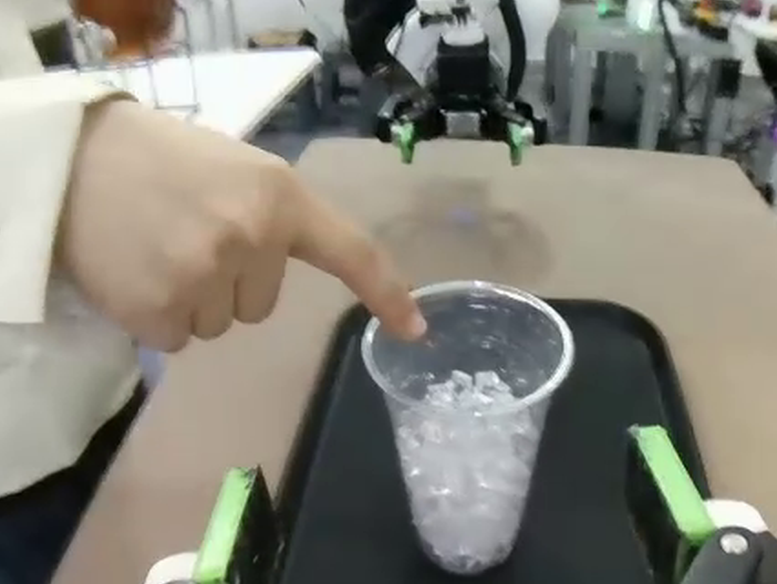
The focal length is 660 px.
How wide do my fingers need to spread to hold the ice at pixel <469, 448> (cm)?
6.4 centimetres
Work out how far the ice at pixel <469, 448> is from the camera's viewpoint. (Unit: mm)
276 millimetres
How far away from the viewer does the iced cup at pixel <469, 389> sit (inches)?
13.2 inches
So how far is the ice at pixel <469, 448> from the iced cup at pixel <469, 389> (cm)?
6.3 centimetres
